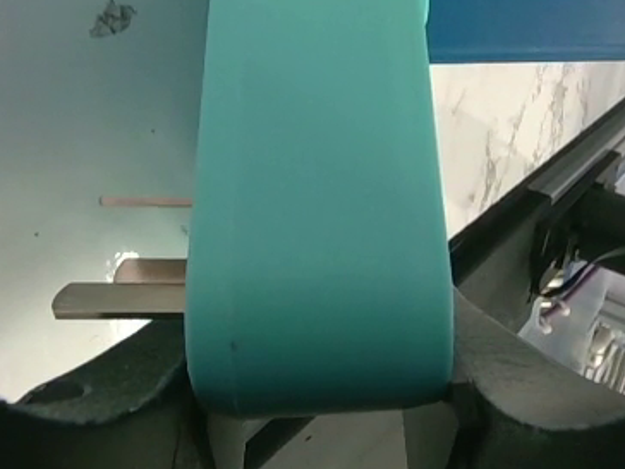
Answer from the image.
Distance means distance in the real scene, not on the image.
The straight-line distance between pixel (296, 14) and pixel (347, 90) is 14mm.
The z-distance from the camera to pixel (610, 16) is 119mm.
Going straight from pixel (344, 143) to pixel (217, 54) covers 21mm.
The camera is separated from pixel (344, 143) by 82mm.
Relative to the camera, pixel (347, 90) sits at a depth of 85mm.
